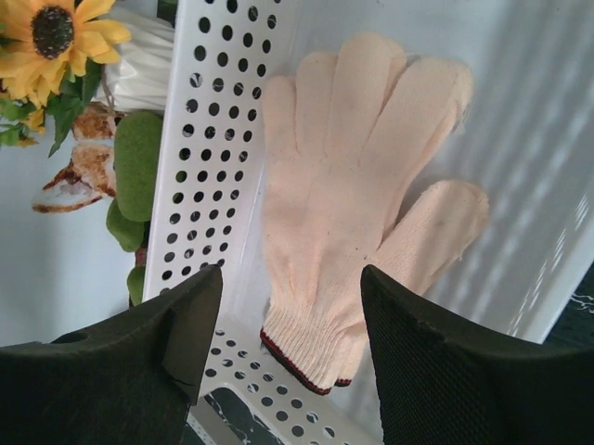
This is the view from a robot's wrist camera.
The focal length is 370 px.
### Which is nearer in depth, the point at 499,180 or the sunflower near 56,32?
Of the two, the point at 499,180 and the sunflower near 56,32, the one nearest the camera is the point at 499,180.

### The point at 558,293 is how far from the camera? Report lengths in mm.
The point at 558,293 has a depth from the camera of 171 millimetres.

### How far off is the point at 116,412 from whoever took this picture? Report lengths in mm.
Seen from the camera, the point at 116,412 lies at a depth of 63 millimetres.

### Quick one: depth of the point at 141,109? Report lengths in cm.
In this image, the depth of the point at 141,109 is roughly 32.5 centimetres.

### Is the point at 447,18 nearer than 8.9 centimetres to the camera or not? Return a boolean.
False

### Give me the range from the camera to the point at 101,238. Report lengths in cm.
The depth of the point at 101,238 is 41.7 centimetres.

